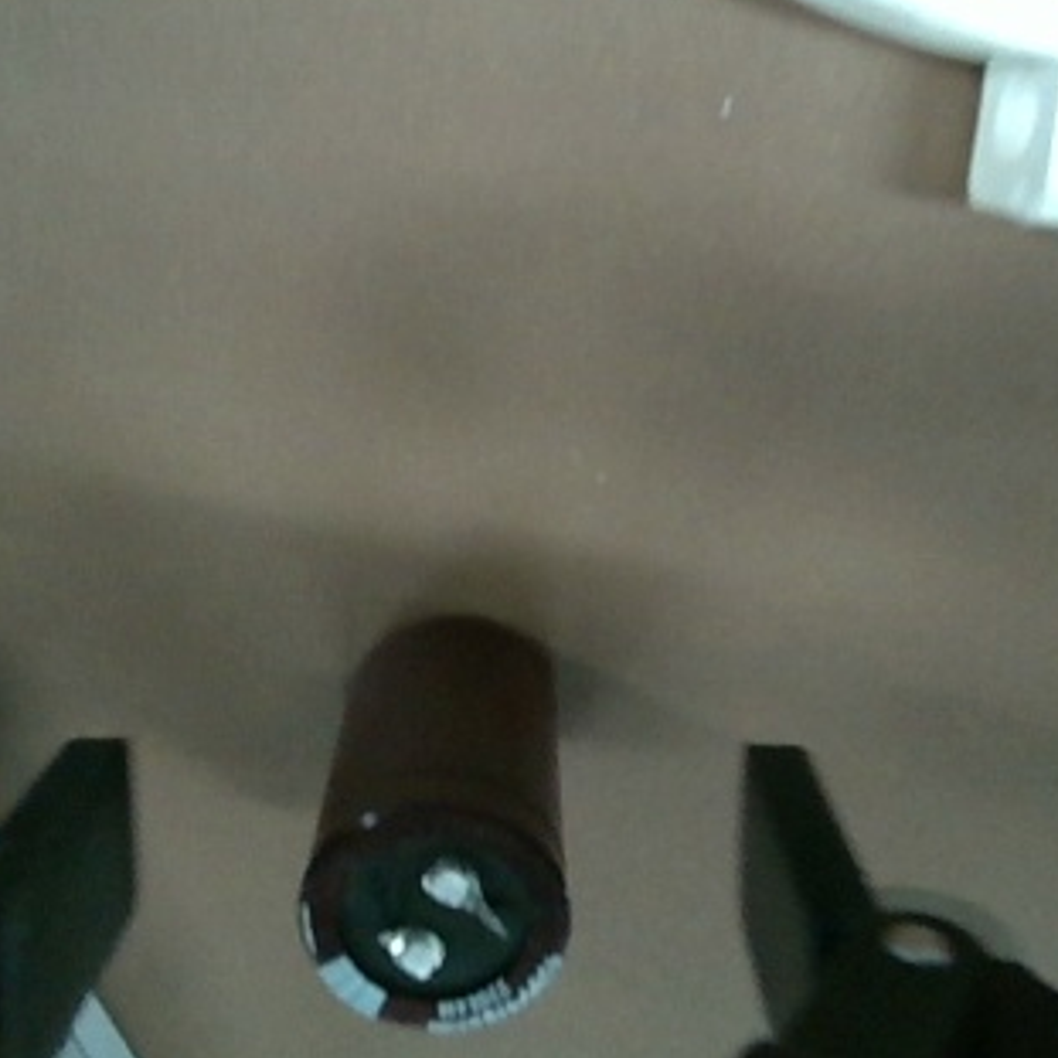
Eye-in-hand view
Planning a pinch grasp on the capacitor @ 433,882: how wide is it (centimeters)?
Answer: 2.7cm.
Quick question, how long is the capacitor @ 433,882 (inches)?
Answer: 2.0in.
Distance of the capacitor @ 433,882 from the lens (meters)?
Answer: 0.138m.
